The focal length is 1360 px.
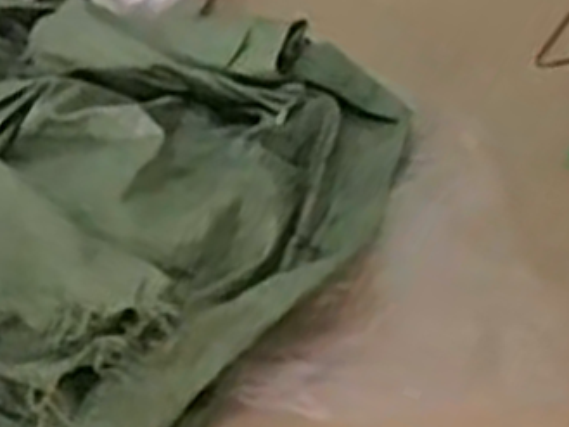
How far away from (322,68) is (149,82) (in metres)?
0.188

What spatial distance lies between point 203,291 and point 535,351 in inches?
11.97

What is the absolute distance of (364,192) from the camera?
1.354 metres

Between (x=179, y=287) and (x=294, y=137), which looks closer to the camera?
(x=179, y=287)

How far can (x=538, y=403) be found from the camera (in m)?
1.165

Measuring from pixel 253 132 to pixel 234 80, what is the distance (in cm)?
7.4

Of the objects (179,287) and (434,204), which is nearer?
(179,287)

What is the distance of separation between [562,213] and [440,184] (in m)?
0.127

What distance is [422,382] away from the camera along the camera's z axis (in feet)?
3.892

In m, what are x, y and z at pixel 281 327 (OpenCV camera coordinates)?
(-0.003, 0.105, 1.242)

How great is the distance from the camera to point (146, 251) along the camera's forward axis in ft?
3.899

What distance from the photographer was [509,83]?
1.411 m

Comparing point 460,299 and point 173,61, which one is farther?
point 173,61

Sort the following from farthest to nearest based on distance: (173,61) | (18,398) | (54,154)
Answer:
(173,61)
(54,154)
(18,398)

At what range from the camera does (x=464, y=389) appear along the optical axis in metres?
1.181

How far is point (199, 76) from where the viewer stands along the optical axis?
4.719 feet

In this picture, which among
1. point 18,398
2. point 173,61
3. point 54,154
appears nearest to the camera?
point 18,398

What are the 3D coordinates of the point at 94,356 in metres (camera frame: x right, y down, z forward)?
(-0.155, 0.117, 1.109)

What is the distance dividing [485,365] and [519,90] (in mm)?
346

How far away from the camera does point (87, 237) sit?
119.2 cm

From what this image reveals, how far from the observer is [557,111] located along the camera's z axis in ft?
4.599

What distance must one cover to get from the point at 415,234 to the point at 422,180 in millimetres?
88

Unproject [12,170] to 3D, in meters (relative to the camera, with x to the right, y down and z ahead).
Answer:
(-0.250, -0.040, 1.264)
